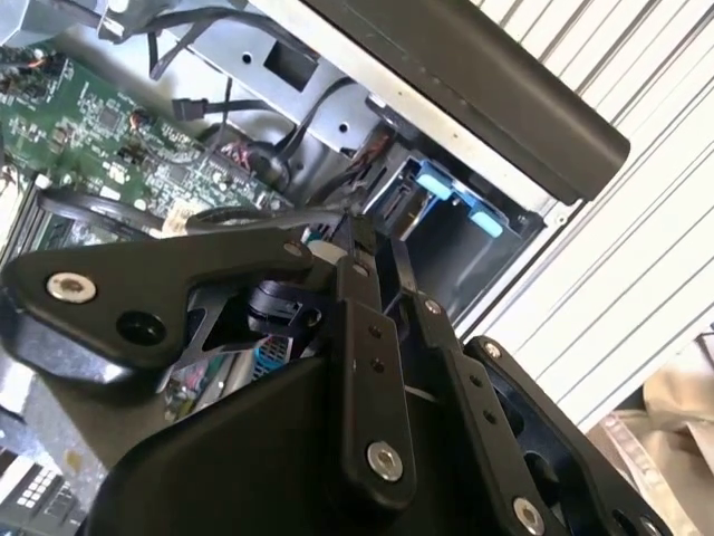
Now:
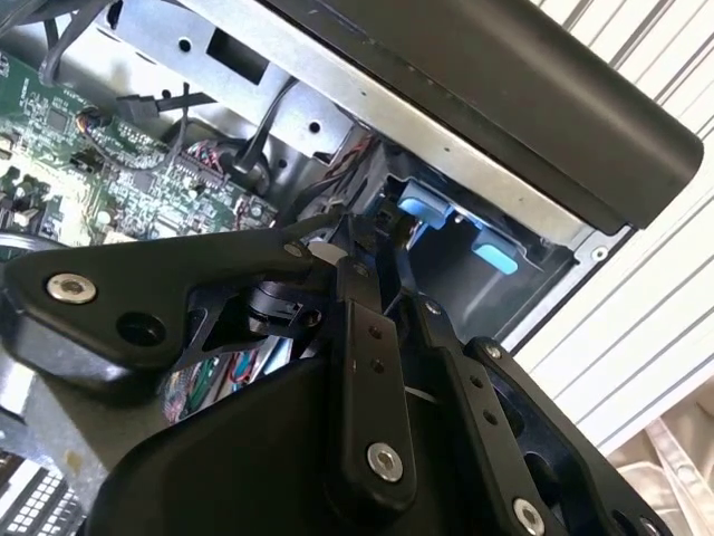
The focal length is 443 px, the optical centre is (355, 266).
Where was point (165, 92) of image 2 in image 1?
[205, 100]
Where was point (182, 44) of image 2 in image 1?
[245, 57]
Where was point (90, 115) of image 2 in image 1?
[141, 114]
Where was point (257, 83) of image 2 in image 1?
[301, 90]
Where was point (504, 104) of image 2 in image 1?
[496, 106]
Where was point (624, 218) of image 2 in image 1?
[578, 192]
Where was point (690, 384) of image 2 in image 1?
[641, 377]
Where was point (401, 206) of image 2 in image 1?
[418, 180]
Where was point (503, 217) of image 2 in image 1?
[492, 189]
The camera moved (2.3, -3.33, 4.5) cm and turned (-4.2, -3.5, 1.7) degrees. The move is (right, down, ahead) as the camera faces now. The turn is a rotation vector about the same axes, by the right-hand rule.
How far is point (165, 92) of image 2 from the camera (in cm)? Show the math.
Match in image 1: (205, 100)
Lens distortion: small
With the camera's turn undone = (205, 100) rotated by (4.2, 3.5, -1.7) degrees = (225, 70)
Disparity in x = 225 - 165 = 60 px
Pixels from centre = 225 - 355 = -130 px
Depth = (focal length * move right - pixels from centre * move ahead) / disparity = (443 * 2.3 - (-130) * 4.5) / 60 = (1018.9 - (-585)) / 60 = 1603.9 / 60 = 26.7 cm
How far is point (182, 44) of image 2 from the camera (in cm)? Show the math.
Match in image 1: (245, 57)
Lens distortion: small
With the camera's turn undone = (245, 57) rotated by (4.2, 3.5, -1.7) degrees = (263, 22)
Disparity in x = 263 - 182 = 81 px
Pixels from centre = 263 - 355 = -92 px
Depth = (focal length * move right - pixels from centre * move ahead) / disparity = (443 * 2.3 - (-92) * 4.5) / 81 = (1018.9 - (-414)) / 81 = 1432.9 / 81 = 17.7 cm
